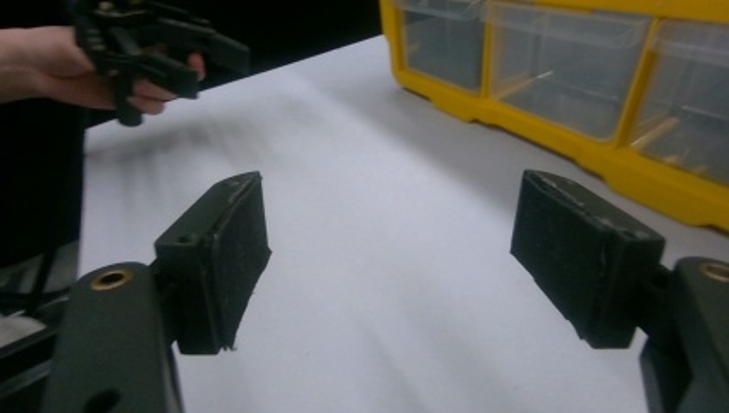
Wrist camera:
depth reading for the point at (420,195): 28 centimeters.
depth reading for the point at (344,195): 30 centimeters.
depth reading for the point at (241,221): 9 centimeters.
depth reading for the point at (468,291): 21 centimeters.
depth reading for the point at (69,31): 30 centimeters.
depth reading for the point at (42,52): 31 centimeters.
